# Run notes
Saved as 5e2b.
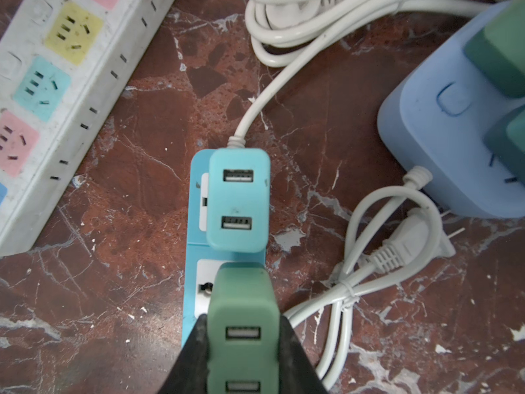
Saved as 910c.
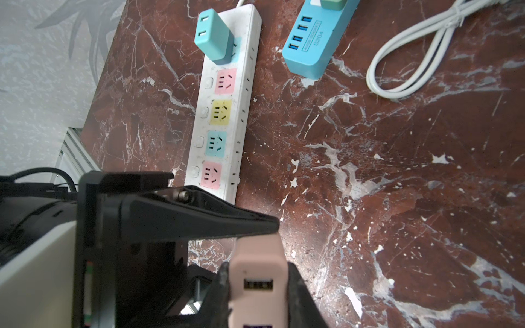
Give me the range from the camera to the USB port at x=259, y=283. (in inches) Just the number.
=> 3.1
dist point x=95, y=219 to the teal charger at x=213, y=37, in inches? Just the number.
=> 8.7
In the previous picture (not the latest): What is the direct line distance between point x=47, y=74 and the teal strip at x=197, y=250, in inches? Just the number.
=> 6.2
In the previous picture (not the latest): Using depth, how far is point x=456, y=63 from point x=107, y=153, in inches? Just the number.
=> 9.4
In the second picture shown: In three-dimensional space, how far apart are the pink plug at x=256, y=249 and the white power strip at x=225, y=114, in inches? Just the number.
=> 8.1
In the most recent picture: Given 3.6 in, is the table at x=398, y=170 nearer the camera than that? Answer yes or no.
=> no
